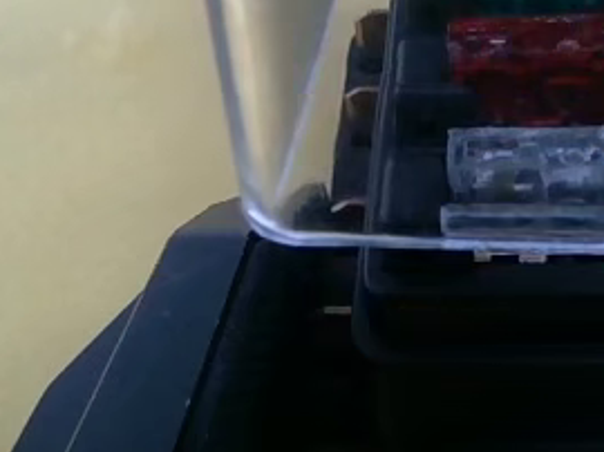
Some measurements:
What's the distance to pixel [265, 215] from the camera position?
~6.8 cm
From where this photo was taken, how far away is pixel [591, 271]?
~6.8 cm
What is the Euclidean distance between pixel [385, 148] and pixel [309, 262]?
~1.8 cm
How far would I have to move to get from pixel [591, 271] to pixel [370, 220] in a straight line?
~1.8 cm
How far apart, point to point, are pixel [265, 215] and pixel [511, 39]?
~2.3 cm
